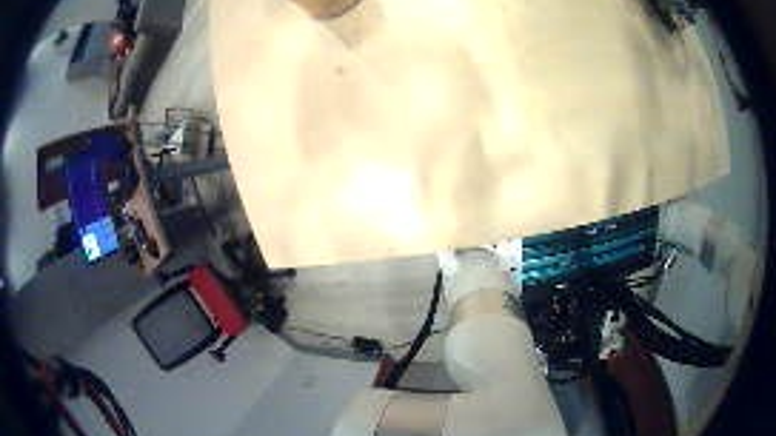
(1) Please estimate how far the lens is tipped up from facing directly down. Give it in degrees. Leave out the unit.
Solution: 24
